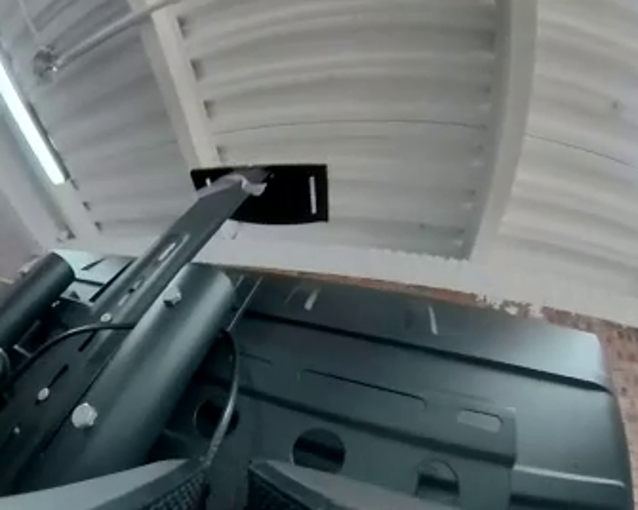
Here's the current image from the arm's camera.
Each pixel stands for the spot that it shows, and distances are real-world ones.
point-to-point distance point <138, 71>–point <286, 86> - 0.88 m
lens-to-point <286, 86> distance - 1.38 m
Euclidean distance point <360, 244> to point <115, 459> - 1.79 m
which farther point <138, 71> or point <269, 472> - point <138, 71>
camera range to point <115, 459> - 0.09 m
